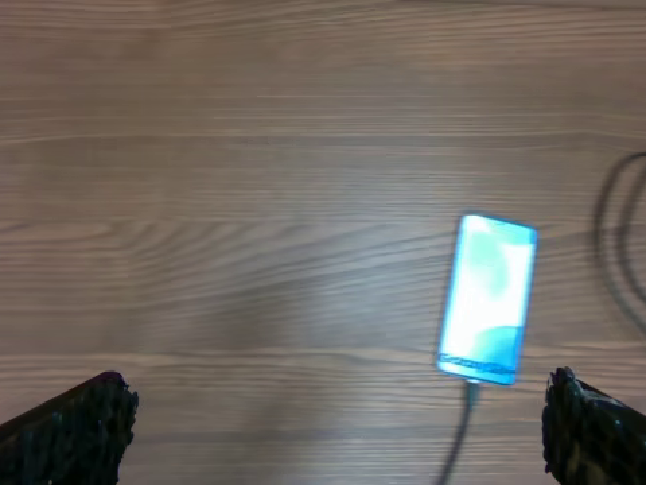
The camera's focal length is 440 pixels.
Prompt: need to line the fingers up with the phone at x=497, y=243, which way, left or right?
Response: Pretty sure it's right.

Prompt: How far forward is the phone at x=497, y=243, measured from the fingertips along where the gripper points in mm?
Response: Roughly 320 mm.

